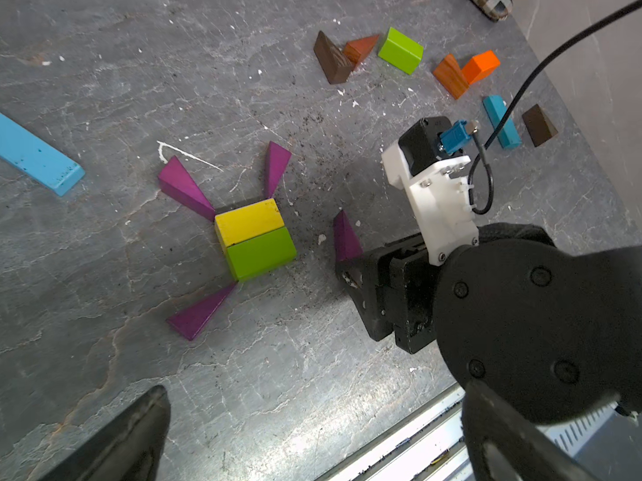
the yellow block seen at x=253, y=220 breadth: 2.9 cm
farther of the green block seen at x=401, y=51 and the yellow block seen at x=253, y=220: the green block
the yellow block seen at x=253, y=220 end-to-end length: 6.0 cm
